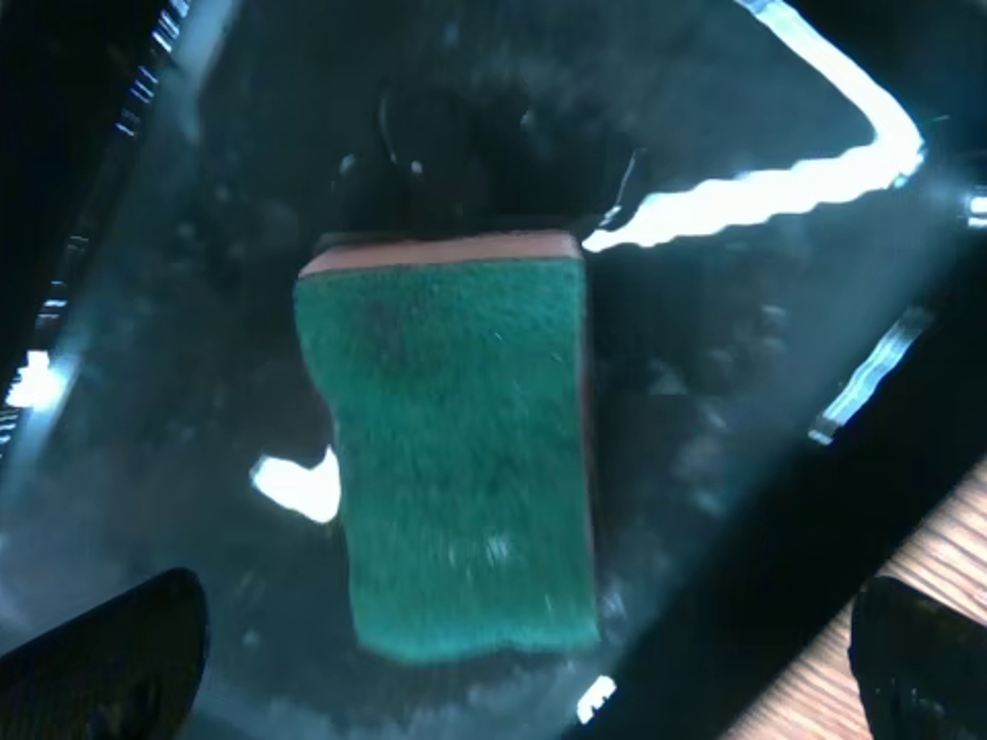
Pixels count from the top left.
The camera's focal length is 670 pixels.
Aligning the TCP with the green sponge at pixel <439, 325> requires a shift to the left.
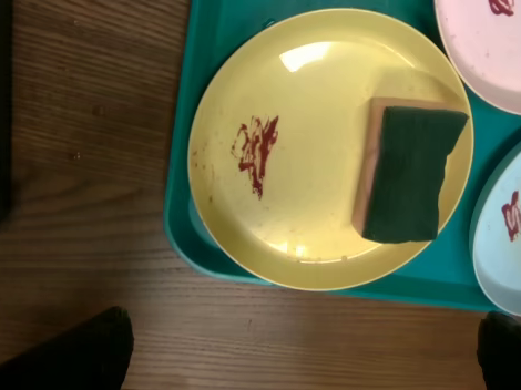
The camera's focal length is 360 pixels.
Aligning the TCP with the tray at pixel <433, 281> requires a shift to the right.
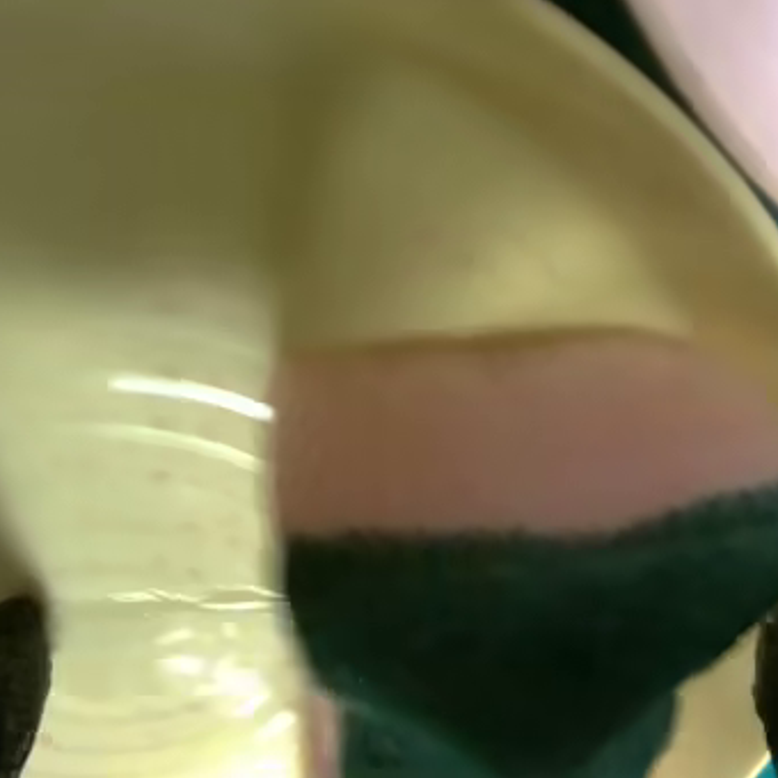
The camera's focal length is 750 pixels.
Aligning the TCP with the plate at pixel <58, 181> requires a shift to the left.
